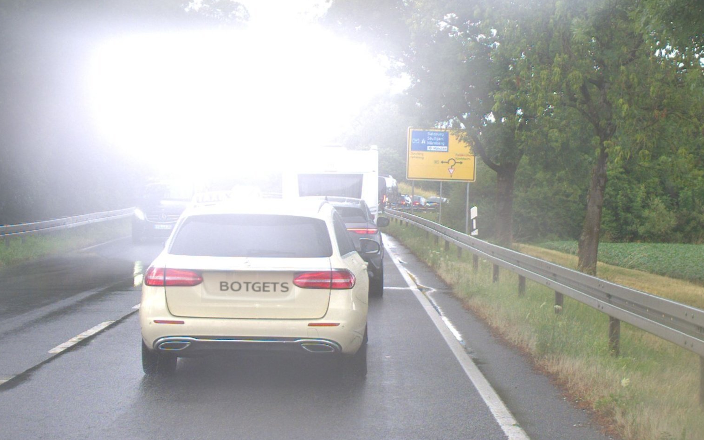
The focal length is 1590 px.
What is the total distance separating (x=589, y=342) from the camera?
1525 cm

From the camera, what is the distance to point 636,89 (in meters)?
33.7

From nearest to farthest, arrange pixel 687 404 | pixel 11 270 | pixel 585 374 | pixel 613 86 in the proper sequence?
pixel 687 404 → pixel 585 374 → pixel 11 270 → pixel 613 86

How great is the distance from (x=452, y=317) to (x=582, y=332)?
12.7 feet

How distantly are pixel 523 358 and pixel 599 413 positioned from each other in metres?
3.80

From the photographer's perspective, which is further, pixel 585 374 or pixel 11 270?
pixel 11 270

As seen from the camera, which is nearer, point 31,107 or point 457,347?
point 457,347

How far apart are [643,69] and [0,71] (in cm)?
1877

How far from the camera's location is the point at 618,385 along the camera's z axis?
12377 mm

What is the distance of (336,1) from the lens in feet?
186

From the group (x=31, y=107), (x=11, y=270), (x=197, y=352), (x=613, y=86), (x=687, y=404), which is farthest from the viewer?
(x=31, y=107)

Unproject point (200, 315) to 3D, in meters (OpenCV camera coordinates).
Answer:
(-1.15, 0.72, 12.04)

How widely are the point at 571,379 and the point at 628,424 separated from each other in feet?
8.53

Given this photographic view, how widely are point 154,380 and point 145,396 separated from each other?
0.18m

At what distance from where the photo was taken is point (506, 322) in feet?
61.6

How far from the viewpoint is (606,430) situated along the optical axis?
10532 mm

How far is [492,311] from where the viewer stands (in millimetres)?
20624

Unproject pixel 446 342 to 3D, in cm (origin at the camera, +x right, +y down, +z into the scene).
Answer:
(99, 128, 1671)

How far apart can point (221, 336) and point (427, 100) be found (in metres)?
40.2

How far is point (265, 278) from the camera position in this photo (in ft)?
39.3

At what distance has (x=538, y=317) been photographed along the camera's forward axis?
18.3 metres

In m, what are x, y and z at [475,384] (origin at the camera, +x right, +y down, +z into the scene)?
(1.02, 1.34, 13.06)
